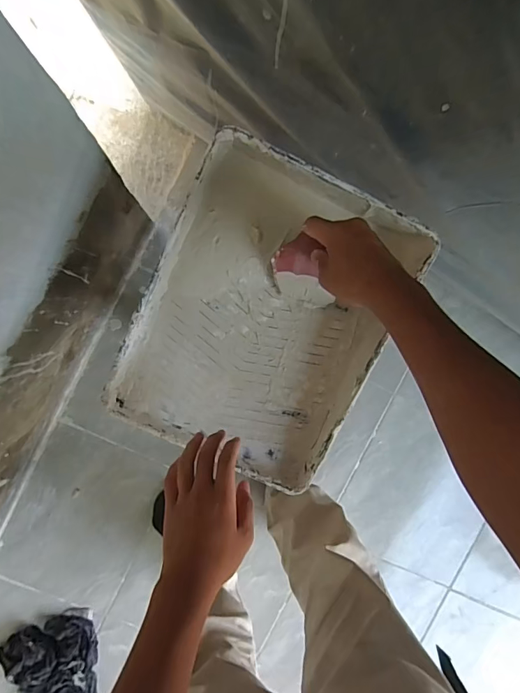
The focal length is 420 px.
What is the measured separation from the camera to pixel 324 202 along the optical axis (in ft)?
1.59

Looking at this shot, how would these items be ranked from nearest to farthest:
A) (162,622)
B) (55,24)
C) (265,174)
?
1. (162,622)
2. (265,174)
3. (55,24)

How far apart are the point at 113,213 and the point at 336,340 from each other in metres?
0.40

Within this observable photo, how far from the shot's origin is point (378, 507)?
1.06 metres

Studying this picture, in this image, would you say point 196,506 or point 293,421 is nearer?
point 196,506

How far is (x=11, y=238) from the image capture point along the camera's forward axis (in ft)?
1.30

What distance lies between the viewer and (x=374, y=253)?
0.39 metres

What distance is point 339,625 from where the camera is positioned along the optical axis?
0.55 metres

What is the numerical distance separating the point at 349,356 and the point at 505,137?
278mm

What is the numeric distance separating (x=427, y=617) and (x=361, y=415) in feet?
2.02

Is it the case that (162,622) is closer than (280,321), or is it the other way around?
(162,622)

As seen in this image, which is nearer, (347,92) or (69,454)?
(347,92)

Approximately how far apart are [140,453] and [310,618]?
544 mm

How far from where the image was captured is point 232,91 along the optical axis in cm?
55.9

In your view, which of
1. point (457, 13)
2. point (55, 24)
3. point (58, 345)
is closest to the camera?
point (457, 13)

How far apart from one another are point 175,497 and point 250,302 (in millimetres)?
243

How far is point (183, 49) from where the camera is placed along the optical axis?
516 millimetres

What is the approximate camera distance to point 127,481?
1.02 m

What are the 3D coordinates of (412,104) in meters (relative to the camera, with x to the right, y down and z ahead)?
(0.136, -0.216, 0.375)

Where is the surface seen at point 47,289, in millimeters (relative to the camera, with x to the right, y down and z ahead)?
(-275, -73, 545)

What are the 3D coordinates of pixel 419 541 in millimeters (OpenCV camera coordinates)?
(414, 508, 1070)

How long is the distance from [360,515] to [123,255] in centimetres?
83.0

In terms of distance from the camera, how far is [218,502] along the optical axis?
1.327ft
